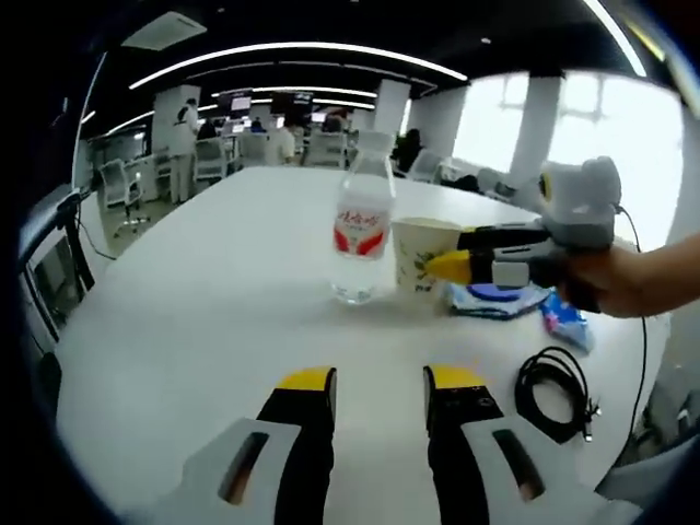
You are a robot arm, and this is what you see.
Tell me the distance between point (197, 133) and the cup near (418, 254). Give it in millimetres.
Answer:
3013 mm
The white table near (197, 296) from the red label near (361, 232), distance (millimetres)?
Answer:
202 mm
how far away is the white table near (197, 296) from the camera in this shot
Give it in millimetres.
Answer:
210 mm
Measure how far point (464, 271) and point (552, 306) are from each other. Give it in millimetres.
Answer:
241 mm
